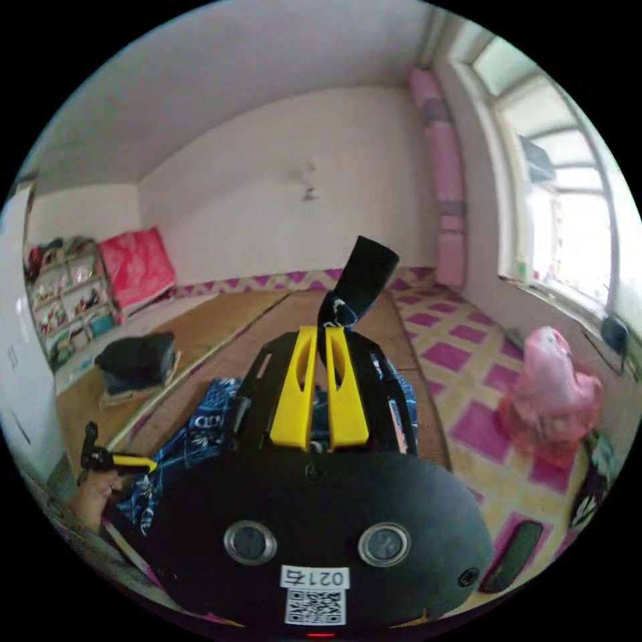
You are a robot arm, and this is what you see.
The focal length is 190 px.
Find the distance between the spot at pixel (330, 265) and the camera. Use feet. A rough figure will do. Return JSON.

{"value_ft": 5}

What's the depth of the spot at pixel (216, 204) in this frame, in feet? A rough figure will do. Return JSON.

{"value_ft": 5}

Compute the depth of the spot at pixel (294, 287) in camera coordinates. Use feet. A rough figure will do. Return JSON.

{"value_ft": 6}

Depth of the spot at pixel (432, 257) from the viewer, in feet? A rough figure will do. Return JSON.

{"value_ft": 5}

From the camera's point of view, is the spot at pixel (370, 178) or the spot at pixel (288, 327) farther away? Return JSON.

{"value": "spot at pixel (370, 178)"}

